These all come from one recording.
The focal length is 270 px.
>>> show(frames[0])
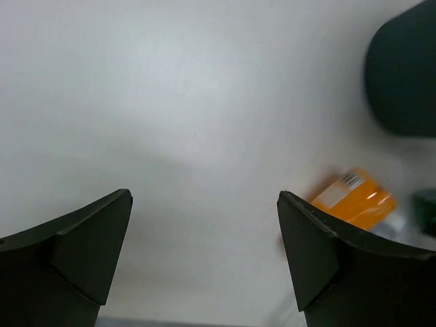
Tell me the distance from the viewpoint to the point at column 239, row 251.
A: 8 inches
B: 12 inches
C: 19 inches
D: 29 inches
B
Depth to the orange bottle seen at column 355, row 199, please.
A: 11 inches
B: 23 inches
A
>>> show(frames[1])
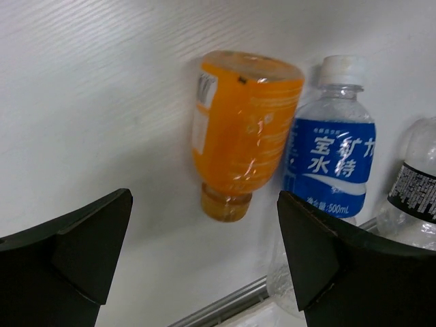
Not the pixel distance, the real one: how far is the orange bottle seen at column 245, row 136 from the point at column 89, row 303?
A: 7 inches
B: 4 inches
B
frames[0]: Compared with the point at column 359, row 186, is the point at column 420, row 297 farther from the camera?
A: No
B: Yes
A
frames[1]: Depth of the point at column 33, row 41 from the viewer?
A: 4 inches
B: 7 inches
B
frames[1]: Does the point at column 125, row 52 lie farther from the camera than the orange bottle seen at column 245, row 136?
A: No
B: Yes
B
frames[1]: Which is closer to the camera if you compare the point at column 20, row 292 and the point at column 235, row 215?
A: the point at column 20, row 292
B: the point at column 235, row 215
A
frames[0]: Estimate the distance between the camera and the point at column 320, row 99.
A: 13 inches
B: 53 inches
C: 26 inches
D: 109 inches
A
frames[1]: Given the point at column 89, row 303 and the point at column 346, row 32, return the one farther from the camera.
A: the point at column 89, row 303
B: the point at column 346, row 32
B
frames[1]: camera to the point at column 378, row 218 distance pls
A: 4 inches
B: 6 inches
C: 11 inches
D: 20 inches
C
